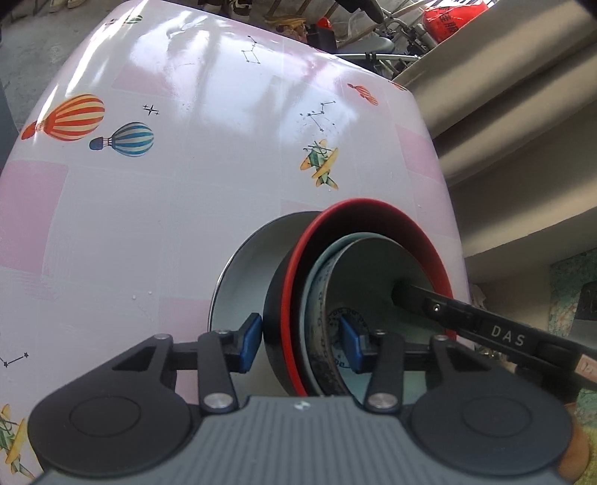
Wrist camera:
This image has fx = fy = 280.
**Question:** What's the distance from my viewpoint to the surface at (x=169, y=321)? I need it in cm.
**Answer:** 18

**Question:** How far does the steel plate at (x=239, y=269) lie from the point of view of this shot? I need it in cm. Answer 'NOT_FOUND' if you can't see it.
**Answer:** 19

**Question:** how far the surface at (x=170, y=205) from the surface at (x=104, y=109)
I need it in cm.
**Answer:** 13

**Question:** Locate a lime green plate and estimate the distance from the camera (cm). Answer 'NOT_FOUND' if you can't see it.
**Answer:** NOT_FOUND

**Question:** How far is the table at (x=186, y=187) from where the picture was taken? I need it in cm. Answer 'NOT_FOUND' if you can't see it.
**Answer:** 21

